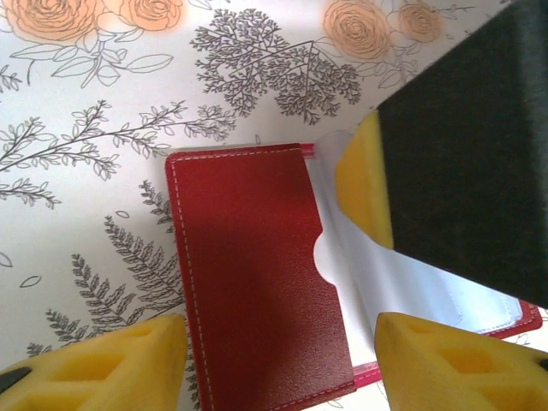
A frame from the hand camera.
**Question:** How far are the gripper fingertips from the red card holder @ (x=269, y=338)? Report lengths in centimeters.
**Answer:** Looks like 3 centimeters.

